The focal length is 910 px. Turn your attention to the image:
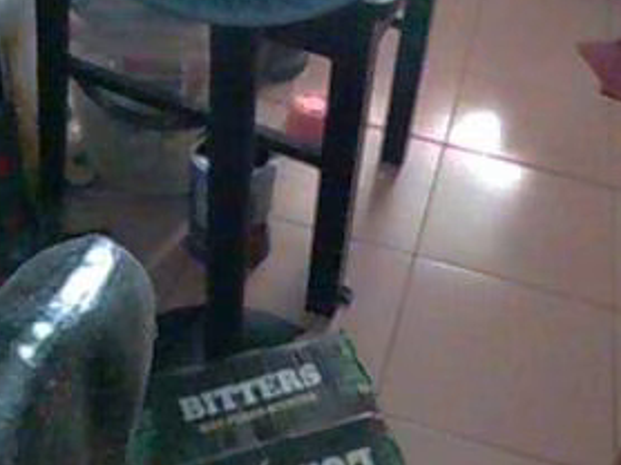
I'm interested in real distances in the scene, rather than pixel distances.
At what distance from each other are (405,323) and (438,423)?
138 mm

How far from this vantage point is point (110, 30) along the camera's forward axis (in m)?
0.95

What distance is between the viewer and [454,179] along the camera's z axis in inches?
48.54

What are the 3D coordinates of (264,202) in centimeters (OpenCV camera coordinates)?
(-5.1, -3.4, 103.2)

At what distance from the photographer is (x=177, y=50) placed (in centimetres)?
96.5

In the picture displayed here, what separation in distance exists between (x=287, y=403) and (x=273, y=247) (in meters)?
0.35

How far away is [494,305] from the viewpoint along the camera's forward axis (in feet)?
3.49

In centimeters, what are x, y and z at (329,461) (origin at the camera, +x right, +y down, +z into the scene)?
(1.6, 19.0, 74.7)

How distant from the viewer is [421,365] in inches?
38.74

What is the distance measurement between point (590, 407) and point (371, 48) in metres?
0.45

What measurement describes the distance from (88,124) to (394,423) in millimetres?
481

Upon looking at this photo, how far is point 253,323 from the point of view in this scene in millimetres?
959

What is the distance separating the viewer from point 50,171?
3.443 feet

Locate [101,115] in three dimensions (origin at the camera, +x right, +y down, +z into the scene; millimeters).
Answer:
(-234, -132, 1029)

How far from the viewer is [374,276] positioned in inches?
42.56

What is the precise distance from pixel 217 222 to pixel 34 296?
2.211 ft

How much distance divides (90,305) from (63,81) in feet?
3.13

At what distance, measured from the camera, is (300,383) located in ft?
2.57
